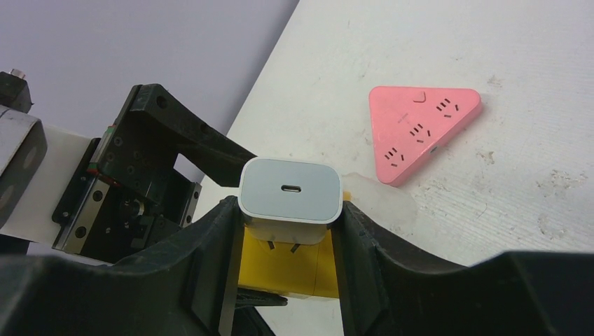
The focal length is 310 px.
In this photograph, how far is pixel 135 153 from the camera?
0.179 metres

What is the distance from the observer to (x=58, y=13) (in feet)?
1.592

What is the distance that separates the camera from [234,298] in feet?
0.391

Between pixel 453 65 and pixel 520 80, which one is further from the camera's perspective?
pixel 453 65

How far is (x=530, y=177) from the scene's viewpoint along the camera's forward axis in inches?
12.20

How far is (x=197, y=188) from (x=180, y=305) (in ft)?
0.613

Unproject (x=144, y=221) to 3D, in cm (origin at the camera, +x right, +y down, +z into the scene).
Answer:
(-9.6, 3.5, 19.3)

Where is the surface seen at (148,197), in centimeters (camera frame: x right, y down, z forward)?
(-9.1, 1.8, 18.7)

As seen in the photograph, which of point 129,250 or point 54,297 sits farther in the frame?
point 129,250

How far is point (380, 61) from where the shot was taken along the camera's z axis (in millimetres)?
489

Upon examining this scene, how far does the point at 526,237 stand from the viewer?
0.970ft

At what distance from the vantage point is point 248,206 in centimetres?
12.1

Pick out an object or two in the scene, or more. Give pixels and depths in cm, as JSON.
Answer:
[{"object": "plug", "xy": [291, 190], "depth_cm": 12.5}, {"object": "pink power strip", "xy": [420, 129], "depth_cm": 36.9}]

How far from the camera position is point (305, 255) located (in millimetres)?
161

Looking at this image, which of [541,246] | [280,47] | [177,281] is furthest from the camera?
[280,47]

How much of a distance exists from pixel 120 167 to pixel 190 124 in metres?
0.049

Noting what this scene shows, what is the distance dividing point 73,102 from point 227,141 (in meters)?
0.493

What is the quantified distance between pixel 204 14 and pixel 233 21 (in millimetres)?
65
